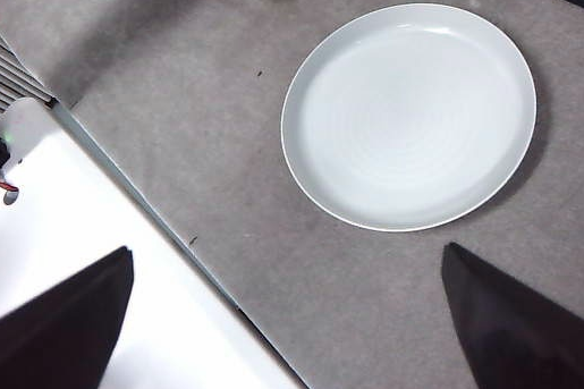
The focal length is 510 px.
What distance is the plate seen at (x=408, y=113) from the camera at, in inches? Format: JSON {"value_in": 15.4}
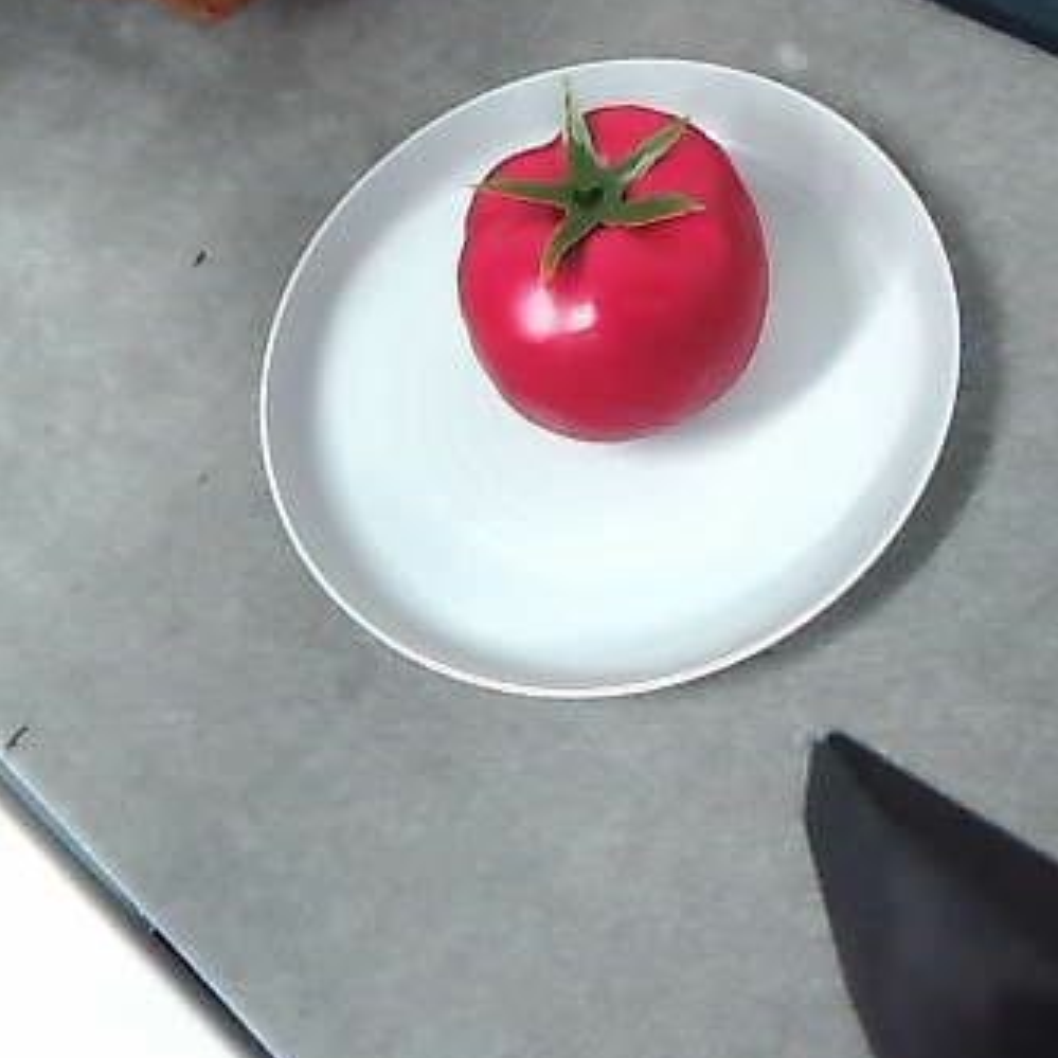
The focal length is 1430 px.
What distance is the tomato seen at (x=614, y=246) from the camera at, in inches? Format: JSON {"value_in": 13.4}
